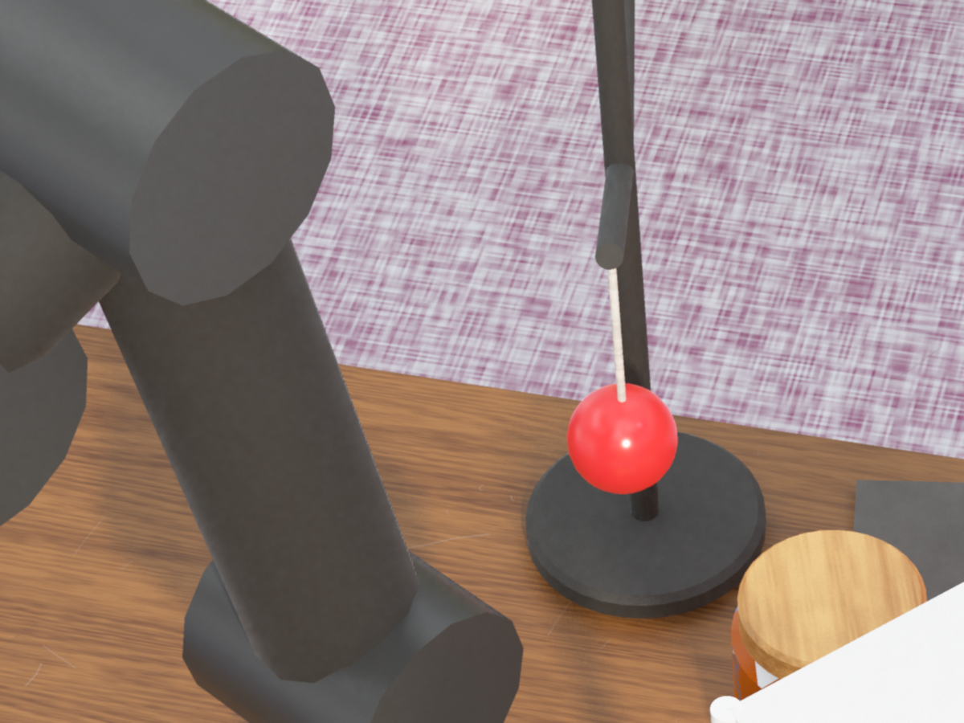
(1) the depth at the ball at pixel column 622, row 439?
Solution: 5.0 feet
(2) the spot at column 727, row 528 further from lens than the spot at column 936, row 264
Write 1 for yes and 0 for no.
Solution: 0
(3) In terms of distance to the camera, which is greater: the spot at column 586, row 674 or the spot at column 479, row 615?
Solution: the spot at column 586, row 674
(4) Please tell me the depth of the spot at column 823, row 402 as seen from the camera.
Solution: 9.1 feet
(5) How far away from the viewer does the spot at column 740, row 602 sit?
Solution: 4.9 feet
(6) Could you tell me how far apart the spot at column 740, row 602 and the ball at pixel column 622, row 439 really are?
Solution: 0.3 feet
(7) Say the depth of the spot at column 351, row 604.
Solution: 4.5 feet
